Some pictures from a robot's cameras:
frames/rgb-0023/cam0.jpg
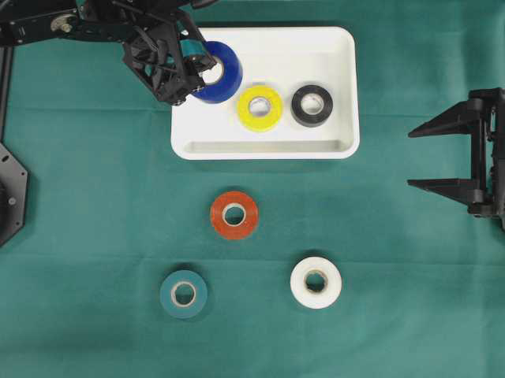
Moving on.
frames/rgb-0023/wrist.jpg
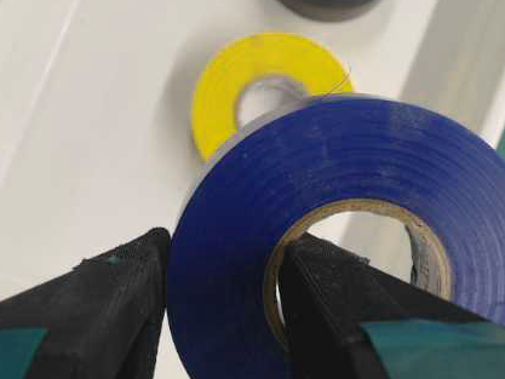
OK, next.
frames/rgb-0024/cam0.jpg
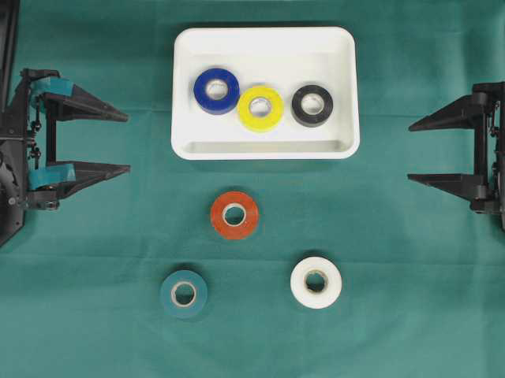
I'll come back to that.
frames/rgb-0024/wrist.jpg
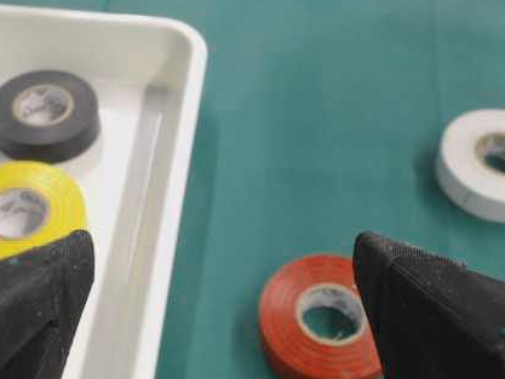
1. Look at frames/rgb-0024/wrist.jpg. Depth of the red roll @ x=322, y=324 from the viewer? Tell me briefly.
The depth is 16.0 in.
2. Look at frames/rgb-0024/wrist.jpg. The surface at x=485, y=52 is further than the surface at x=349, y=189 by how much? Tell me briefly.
Looks like 3.5 in.
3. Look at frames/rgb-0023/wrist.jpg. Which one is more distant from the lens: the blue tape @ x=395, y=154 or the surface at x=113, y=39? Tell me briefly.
Looks like the surface at x=113, y=39.
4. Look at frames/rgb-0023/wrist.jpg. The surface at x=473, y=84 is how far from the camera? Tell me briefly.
Close to 13.9 in.
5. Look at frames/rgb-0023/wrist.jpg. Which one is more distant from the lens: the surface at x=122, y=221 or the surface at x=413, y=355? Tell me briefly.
The surface at x=122, y=221 is the more distant one.
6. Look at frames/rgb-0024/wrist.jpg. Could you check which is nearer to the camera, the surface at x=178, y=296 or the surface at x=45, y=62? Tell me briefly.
The surface at x=178, y=296 is nearer the lens.
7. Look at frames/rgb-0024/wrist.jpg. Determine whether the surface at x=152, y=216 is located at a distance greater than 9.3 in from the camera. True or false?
true
